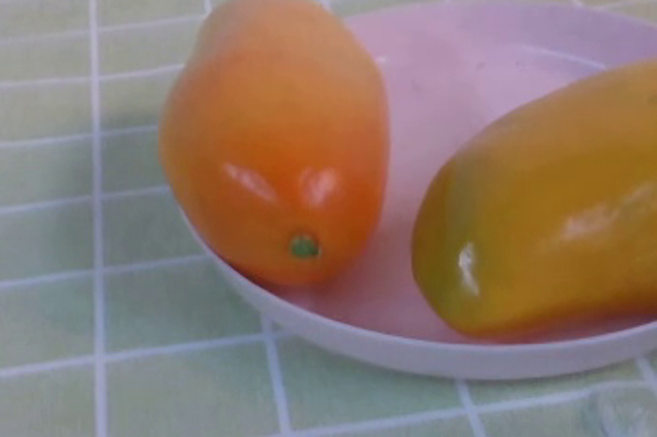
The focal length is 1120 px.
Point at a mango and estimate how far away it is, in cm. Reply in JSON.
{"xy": [626, 194], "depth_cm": 26.9}
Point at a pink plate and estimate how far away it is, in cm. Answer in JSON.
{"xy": [460, 62], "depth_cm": 40.5}
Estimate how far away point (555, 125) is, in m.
0.281
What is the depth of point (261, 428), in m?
0.289
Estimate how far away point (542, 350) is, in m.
0.275
